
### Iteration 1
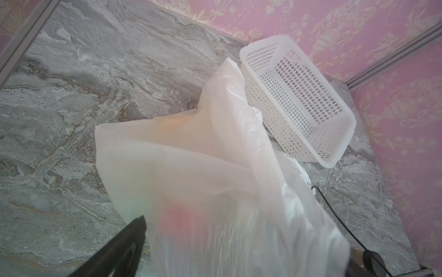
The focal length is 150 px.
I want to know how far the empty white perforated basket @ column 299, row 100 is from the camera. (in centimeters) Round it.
56 centimeters.
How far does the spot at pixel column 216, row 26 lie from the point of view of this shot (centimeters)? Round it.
57 centimeters.

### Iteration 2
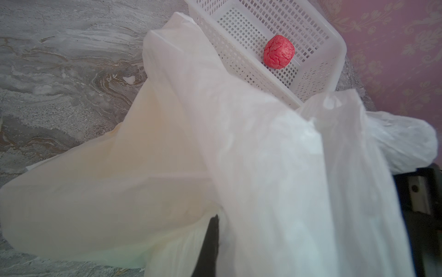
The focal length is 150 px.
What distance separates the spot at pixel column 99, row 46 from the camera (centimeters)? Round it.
30 centimeters.
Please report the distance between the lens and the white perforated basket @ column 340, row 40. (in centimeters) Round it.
39 centimeters.
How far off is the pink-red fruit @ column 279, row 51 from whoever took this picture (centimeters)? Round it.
37 centimeters.

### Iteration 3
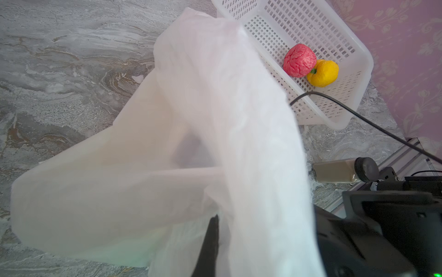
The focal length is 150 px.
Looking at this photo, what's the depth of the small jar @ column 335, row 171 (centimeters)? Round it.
33 centimeters.
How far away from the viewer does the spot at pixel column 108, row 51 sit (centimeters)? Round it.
30 centimeters.
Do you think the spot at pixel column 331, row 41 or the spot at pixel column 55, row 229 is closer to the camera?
The spot at pixel column 55, row 229.
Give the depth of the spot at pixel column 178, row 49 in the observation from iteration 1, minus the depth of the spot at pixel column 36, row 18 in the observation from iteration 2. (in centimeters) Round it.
18 centimeters.
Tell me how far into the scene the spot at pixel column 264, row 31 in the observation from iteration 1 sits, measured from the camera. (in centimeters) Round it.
59 centimeters.
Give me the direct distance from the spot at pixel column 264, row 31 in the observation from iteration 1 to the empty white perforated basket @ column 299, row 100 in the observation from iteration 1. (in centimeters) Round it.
28 centimeters.
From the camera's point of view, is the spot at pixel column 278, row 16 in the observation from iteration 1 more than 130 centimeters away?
No.
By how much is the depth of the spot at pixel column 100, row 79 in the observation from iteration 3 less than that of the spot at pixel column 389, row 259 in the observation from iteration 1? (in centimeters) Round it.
18 centimeters.
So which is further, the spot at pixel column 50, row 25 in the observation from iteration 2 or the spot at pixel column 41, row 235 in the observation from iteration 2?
The spot at pixel column 50, row 25 in the observation from iteration 2.
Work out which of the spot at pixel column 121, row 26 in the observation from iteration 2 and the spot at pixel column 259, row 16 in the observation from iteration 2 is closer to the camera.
The spot at pixel column 121, row 26 in the observation from iteration 2.
